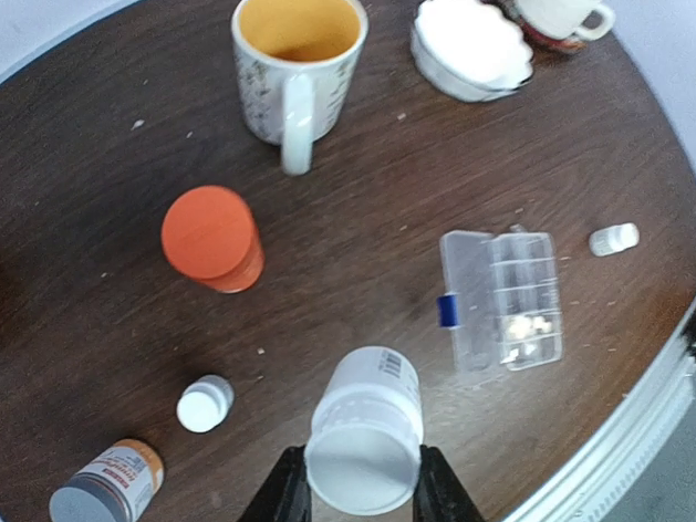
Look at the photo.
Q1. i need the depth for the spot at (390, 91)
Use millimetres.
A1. 346

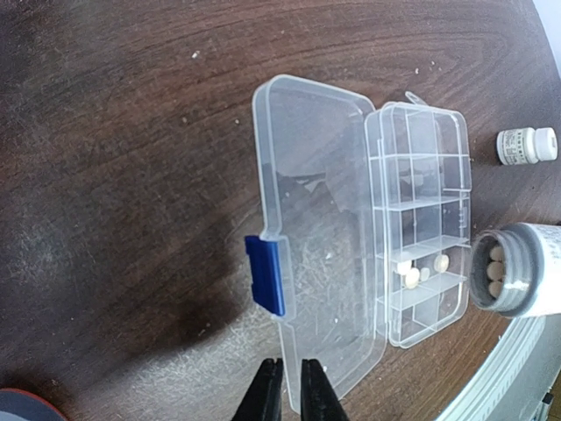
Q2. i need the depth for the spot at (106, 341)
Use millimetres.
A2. 97

